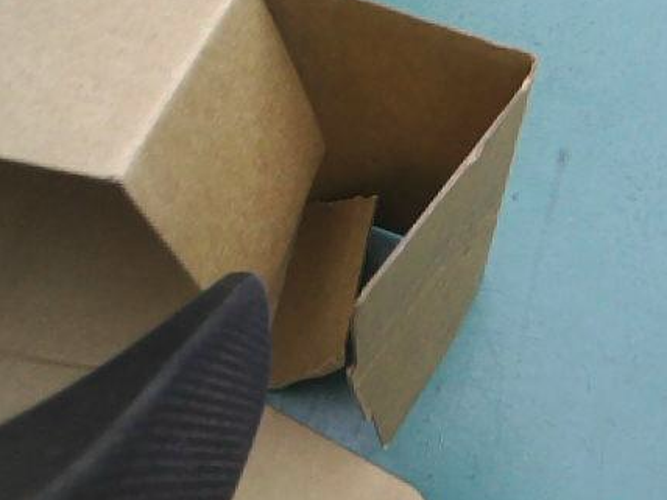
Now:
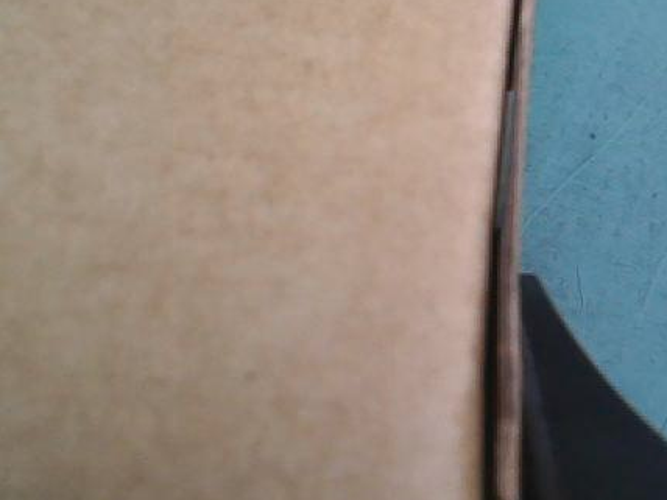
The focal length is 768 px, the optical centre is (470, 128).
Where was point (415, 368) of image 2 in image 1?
moved
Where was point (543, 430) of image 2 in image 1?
on the gripper
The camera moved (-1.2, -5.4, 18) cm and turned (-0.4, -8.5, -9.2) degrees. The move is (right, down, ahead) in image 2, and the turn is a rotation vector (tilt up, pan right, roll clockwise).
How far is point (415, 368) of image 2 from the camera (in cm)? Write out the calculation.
In image 1: it moved, so can't triangulate
Depth ≈ 8.7 cm
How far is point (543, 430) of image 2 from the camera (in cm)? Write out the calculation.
In image 1: it moves with the camera, so can't triangulate
Depth ≈ 7.7 cm
